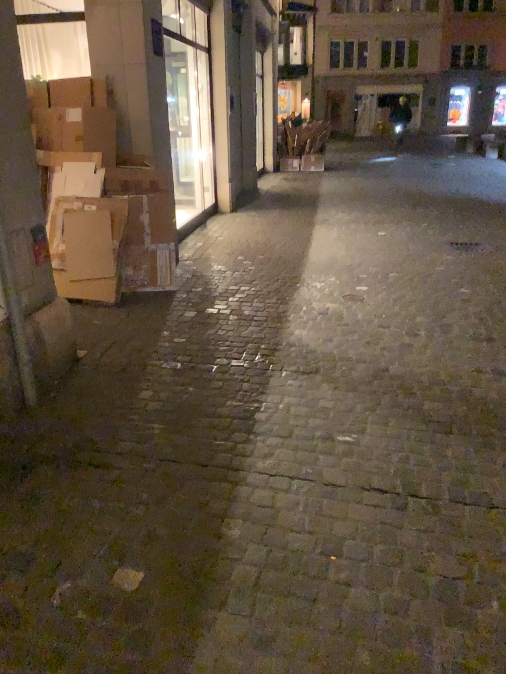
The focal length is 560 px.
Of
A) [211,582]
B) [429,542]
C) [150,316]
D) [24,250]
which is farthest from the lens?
[150,316]

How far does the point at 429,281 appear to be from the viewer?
493 centimetres

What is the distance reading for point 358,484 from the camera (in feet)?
7.39

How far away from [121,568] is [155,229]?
3.45 meters

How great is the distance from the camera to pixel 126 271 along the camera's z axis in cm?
473

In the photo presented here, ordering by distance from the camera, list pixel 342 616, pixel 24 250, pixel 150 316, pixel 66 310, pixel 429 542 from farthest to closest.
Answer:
1. pixel 150 316
2. pixel 66 310
3. pixel 24 250
4. pixel 429 542
5. pixel 342 616

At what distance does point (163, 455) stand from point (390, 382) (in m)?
1.36

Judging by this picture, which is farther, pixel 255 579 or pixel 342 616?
pixel 255 579

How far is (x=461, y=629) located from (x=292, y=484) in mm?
814

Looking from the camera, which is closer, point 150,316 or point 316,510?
point 316,510

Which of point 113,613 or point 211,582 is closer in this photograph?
point 113,613

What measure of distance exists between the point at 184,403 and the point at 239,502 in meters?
0.86

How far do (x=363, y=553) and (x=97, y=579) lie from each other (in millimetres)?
875

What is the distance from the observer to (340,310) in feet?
13.8

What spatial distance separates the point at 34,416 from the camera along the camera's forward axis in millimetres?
2746

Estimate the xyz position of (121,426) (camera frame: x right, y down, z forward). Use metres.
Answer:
(-0.62, 0.46, 2.67)

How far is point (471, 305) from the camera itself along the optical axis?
4.34 m

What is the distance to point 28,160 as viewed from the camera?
9.30ft

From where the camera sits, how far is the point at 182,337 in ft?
12.3

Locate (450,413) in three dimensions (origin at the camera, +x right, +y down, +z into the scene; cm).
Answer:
(99, 42, 279)

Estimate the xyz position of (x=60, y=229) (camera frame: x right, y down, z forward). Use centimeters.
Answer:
(-152, -80, 446)

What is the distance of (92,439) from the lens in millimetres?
2559

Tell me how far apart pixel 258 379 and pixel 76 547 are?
4.80 feet
